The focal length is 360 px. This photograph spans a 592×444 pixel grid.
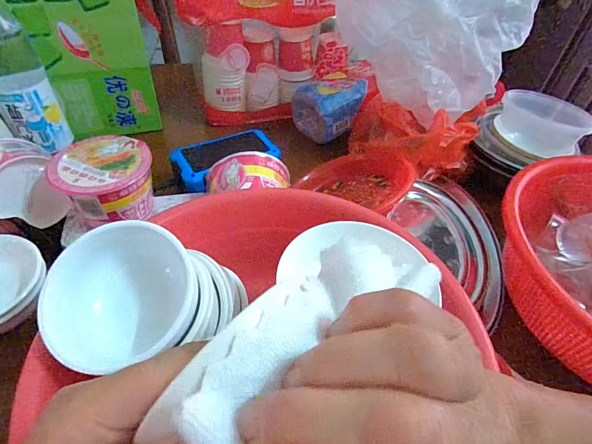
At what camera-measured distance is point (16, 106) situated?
1.410ft

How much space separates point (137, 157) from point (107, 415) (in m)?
0.317

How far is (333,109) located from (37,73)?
1.267 ft

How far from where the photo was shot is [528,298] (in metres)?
0.348

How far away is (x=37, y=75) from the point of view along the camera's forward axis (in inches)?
17.45

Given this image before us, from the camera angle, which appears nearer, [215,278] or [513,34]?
[215,278]

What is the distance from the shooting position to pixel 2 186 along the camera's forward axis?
14.48 inches

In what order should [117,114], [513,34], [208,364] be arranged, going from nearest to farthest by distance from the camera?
[208,364], [513,34], [117,114]

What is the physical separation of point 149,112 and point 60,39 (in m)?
0.142

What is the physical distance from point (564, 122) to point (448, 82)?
0.188 meters

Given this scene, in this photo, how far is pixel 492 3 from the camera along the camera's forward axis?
0.467 m

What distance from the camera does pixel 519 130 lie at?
54.0 cm

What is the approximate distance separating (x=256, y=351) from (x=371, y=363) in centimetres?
4.0

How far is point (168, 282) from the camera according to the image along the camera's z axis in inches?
10.19

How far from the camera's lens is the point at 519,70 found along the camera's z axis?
1122 millimetres

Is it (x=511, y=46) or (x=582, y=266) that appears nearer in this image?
(x=582, y=266)

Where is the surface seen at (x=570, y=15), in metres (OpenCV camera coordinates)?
(0.696, -0.523, 0.925)

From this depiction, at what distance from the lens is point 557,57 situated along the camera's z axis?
0.997m

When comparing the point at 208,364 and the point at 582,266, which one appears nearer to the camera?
the point at 208,364

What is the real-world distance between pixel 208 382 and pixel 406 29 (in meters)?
0.462

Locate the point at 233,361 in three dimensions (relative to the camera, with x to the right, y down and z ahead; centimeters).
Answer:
(-2.0, 4.5, 11.9)

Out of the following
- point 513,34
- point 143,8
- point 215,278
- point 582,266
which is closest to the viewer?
point 215,278

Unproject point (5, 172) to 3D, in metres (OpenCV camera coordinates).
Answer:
(-0.294, -0.050, 0.369)
